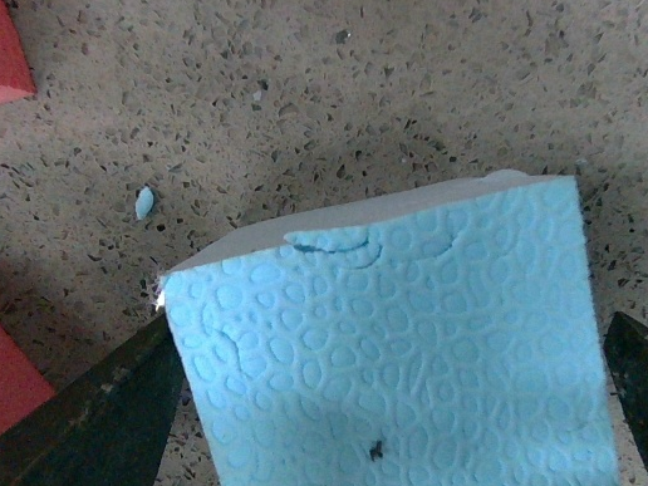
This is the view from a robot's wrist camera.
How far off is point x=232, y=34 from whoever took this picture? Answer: ~124 mm
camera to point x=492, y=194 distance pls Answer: ~68 mm
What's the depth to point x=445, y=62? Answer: ~126 mm
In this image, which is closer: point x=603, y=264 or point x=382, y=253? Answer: point x=382, y=253
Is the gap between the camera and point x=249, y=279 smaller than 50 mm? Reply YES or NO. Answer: NO
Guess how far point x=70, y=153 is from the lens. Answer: ~125 mm
